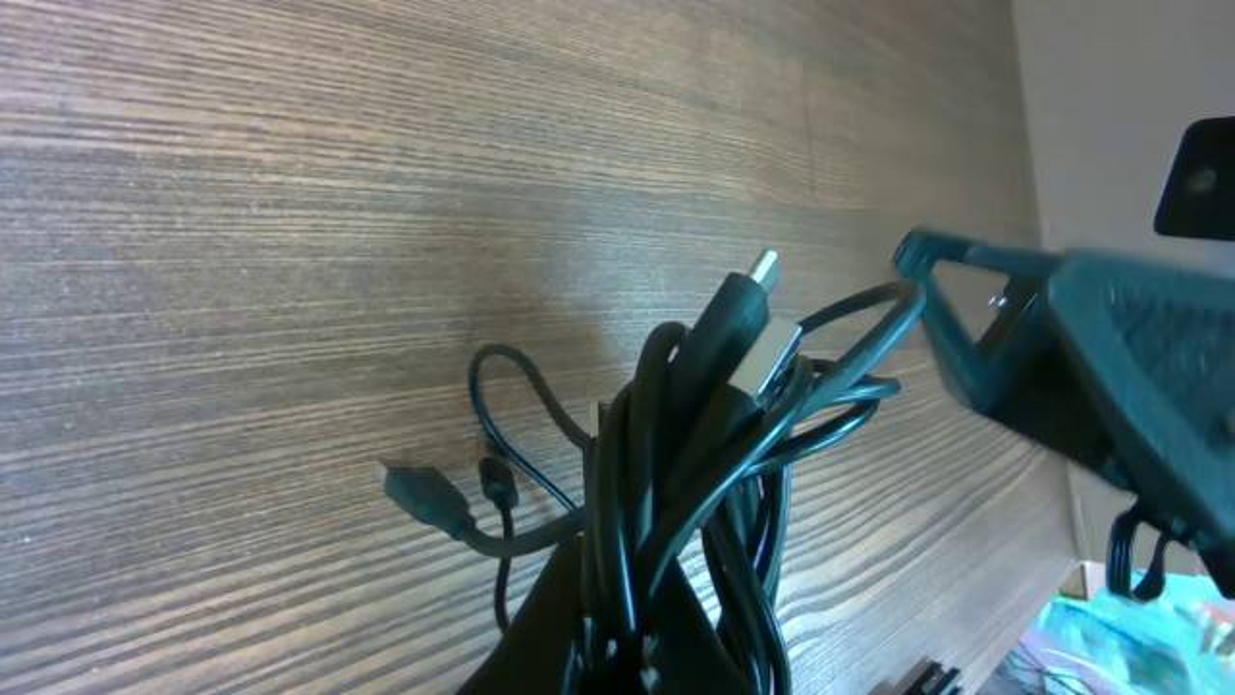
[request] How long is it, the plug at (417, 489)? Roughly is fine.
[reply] 4 centimeters
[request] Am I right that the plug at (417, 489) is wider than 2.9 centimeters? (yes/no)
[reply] no
